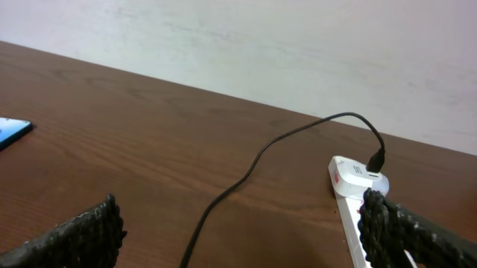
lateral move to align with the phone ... 33.6 centimetres to the left.
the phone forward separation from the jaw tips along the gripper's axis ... 26.0 centimetres.
